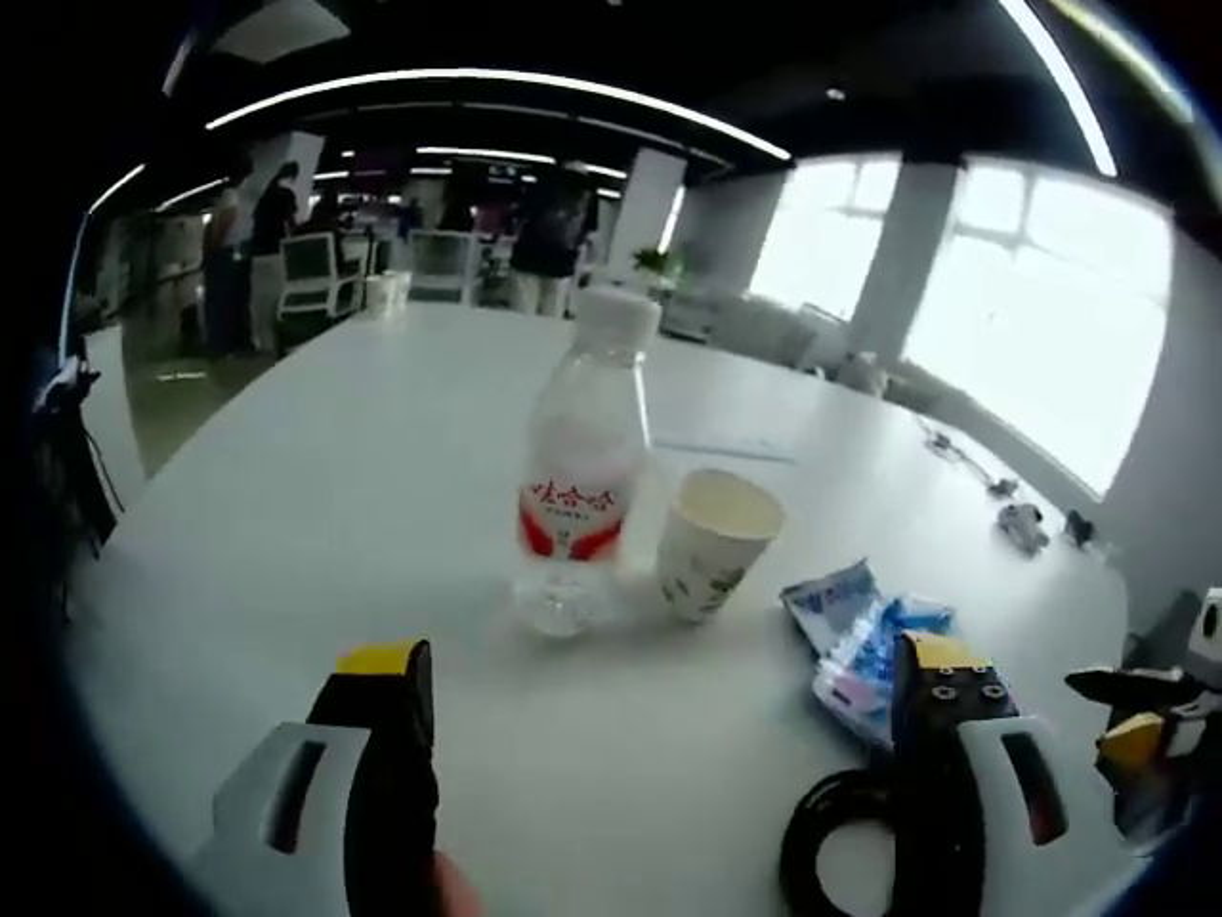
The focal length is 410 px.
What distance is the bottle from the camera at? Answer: Around 15.6 cm.
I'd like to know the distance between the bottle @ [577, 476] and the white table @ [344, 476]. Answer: Looks like 24.2 cm.
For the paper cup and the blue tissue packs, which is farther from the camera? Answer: The more distant is the blue tissue packs.
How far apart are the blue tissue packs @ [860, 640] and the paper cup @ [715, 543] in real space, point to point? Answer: About 13.9 cm, straight-line.
